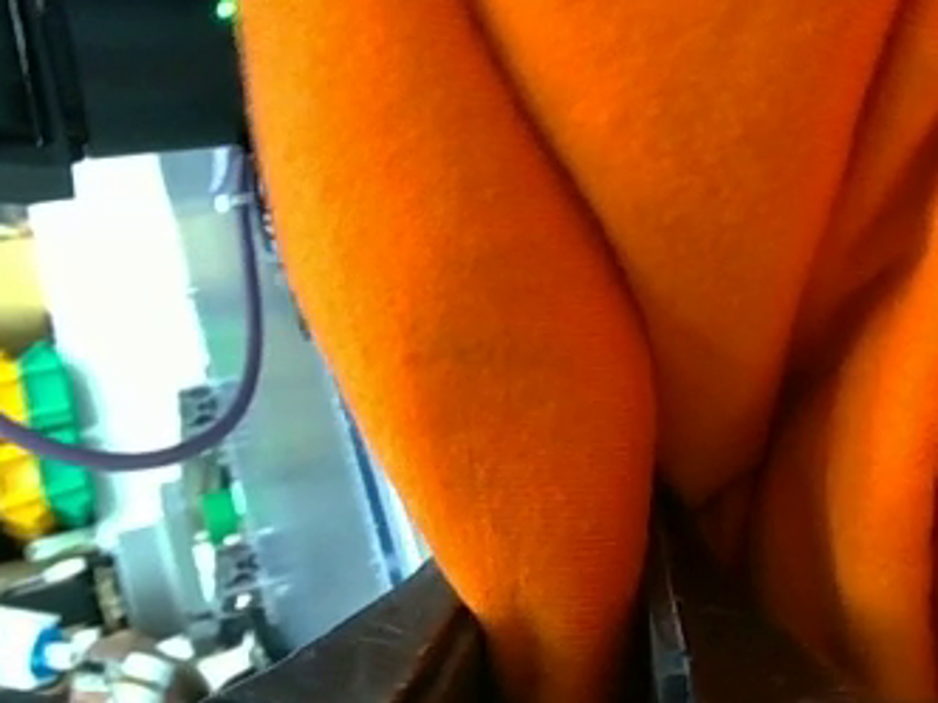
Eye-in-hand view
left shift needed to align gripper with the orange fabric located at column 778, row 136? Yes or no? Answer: no
